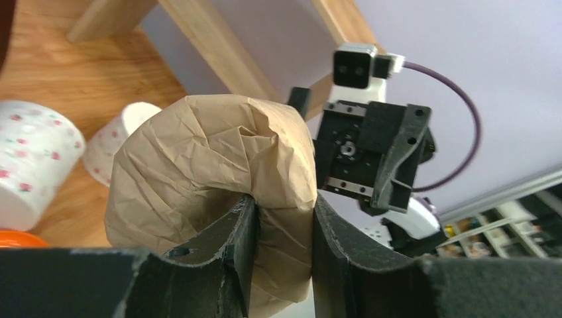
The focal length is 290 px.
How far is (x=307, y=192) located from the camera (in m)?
0.115

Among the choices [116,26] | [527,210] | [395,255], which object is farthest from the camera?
[527,210]

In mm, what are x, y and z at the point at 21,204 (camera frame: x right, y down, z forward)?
(-269, 43, 288)

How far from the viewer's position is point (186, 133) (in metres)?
0.117

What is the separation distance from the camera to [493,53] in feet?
2.078

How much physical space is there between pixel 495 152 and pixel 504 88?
0.524 feet

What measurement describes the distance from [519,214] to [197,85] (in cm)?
462.1

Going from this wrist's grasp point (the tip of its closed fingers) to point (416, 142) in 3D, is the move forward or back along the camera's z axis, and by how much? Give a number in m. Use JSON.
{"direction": "forward", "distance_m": 0.100}

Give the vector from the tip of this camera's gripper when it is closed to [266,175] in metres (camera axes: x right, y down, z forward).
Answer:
(-0.007, -0.012, -0.033)

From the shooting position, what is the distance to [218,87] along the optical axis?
0.809 meters

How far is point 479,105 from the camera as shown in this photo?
680mm

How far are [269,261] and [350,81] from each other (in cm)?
24.2

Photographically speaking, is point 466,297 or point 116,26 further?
point 116,26

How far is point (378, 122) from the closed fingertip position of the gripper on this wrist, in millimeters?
172

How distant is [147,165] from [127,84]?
60.6 cm

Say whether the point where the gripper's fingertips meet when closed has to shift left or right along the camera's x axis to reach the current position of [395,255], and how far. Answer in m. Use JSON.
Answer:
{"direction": "right", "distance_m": 0.029}

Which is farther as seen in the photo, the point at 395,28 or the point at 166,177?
the point at 395,28

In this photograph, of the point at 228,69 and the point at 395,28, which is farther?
the point at 395,28

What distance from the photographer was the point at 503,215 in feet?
12.908

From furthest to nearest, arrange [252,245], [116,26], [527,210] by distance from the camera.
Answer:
[527,210], [116,26], [252,245]

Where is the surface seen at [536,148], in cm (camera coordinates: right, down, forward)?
(60.8, -3.3, 68.7)

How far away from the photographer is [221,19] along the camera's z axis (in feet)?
2.158

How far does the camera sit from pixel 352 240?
83mm

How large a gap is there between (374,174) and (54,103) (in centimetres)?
51.3

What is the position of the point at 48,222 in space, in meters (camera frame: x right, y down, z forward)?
(-0.319, 0.081, 0.379)

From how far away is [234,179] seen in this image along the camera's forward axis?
118 millimetres
